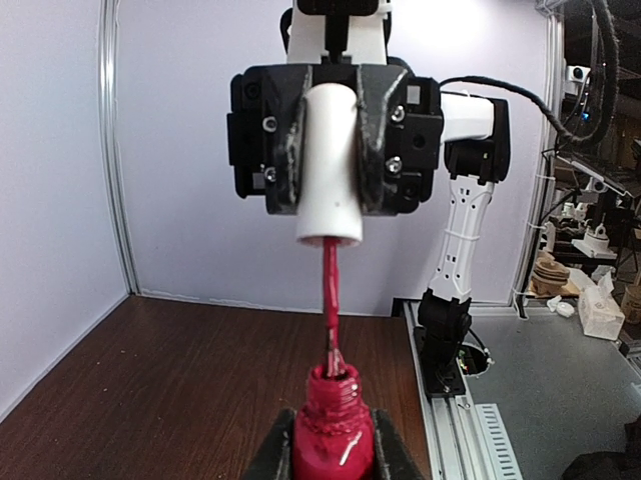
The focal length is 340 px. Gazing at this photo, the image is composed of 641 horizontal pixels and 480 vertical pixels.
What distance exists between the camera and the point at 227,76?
641 millimetres

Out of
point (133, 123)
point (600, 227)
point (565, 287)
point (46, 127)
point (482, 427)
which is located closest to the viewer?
point (482, 427)

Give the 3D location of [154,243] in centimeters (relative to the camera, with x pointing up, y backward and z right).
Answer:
(1.8, -79.7, -45.2)

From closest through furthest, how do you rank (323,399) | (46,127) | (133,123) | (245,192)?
(323,399) < (245,192) < (46,127) < (133,123)

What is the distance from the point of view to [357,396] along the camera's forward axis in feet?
0.24

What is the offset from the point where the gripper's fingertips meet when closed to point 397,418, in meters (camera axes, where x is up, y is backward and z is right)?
(-0.207, -0.377, 0.104)

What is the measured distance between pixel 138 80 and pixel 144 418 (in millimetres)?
729

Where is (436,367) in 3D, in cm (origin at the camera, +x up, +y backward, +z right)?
(-21.0, -56.0, 19.2)

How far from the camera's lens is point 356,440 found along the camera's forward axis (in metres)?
0.07

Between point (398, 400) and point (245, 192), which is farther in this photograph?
point (398, 400)

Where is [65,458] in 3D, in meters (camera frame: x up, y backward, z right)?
(-0.309, -0.328, -0.390)

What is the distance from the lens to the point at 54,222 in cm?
55.3

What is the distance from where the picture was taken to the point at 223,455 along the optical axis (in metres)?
0.40

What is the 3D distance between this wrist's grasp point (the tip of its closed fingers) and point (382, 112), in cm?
9.6

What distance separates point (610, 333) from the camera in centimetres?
58.5

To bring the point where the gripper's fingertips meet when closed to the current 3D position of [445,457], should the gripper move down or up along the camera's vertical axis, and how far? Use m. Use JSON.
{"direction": "down", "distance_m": 0.237}

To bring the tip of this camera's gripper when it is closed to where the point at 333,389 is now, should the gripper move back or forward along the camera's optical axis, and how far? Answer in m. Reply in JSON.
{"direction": "back", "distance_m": 0.022}

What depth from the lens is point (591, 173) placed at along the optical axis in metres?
0.53

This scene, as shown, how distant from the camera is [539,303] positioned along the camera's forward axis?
0.77 metres

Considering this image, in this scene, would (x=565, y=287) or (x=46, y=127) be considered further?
(x=565, y=287)

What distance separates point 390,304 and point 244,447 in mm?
510

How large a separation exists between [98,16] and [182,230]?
0.61m

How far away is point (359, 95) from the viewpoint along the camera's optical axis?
9.9 centimetres

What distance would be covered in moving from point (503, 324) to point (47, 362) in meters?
1.01

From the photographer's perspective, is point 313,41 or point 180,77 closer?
point 313,41

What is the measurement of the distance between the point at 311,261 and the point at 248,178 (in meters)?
0.61

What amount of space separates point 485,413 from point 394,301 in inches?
15.40
